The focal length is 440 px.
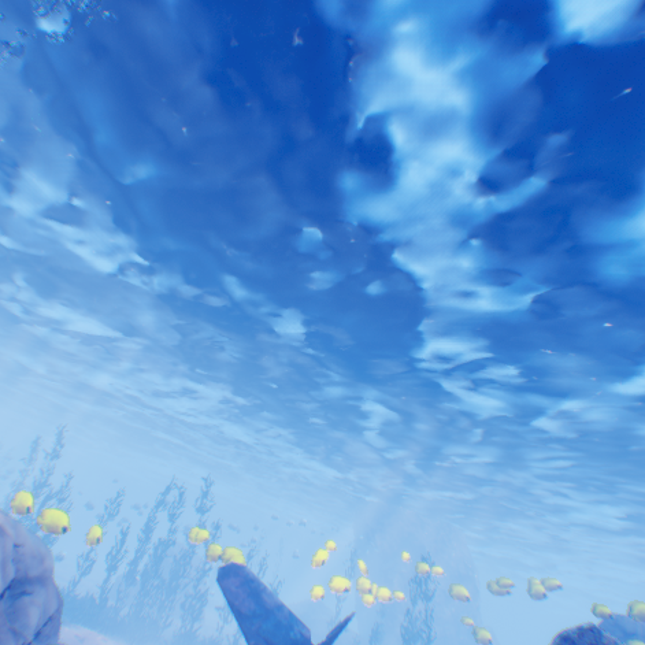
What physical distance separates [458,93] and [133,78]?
6.77 m

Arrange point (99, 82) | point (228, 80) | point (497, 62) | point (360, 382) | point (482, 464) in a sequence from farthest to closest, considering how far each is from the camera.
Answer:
point (482, 464) → point (360, 382) → point (99, 82) → point (228, 80) → point (497, 62)

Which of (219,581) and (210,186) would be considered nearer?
(219,581)

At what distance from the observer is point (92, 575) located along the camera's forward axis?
117ft

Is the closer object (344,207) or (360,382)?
(344,207)

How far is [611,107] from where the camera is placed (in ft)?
25.9

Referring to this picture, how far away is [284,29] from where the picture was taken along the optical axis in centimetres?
807

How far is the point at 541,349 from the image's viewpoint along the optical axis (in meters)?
14.0

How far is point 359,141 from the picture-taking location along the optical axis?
9559 millimetres

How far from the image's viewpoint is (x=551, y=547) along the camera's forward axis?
35.8 meters

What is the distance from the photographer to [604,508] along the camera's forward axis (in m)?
24.7

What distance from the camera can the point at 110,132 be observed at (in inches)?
433

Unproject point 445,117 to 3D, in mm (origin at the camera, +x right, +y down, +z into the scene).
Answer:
(2297, -3864, 8694)

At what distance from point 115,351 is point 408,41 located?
72.3 ft

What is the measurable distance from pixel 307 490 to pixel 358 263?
3647cm

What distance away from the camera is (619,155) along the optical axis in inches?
336

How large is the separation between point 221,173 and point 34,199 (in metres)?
7.48

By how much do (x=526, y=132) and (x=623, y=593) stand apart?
53.8 m

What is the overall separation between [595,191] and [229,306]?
11.9 m

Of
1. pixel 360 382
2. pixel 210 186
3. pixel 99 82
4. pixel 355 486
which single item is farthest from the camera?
pixel 355 486

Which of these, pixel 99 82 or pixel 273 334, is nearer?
pixel 99 82

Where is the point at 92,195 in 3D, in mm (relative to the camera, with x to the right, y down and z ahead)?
(-7060, -3863, 13210)

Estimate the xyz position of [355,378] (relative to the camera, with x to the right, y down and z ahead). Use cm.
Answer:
(137, 249, 1913)
